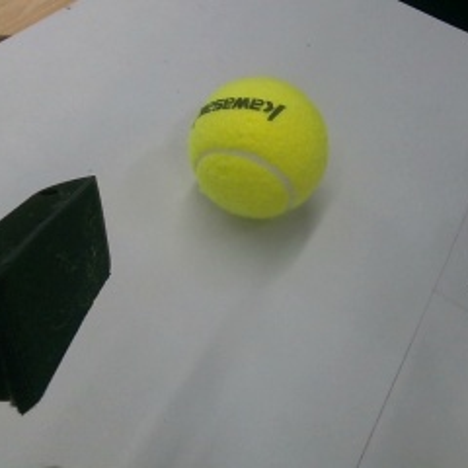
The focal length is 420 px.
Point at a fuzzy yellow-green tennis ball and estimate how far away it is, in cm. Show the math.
Position in the image: (258, 131)
Endpoints: (258, 78), (258, 217)
Span in pixels = 217 - 78 = 139 px
True span ~ 6.1 cm
Depth = focal length * true span / span in pixels = 420 * 6.1 / 139 = 18.4 cm
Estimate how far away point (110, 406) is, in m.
0.17
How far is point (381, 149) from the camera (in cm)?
26.6
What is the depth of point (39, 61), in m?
0.26
